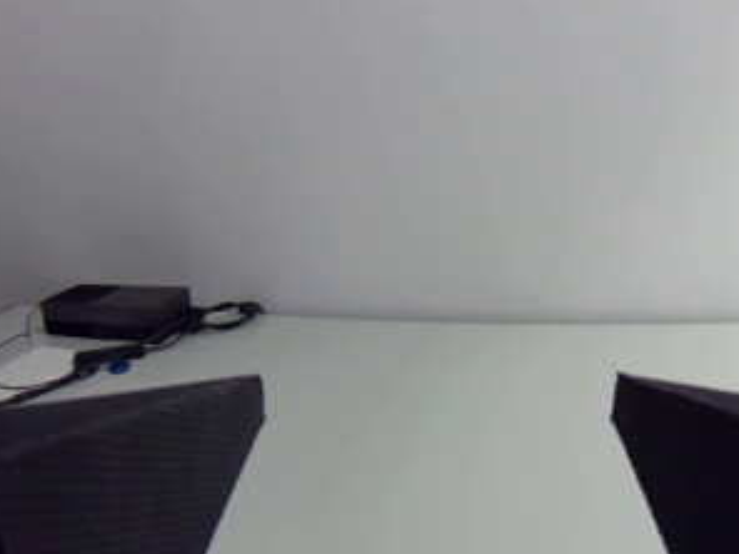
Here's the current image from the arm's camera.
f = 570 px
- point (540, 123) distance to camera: 72cm
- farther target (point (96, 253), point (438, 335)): Point (96, 253)
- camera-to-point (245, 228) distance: 88cm
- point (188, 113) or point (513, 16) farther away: Point (188, 113)
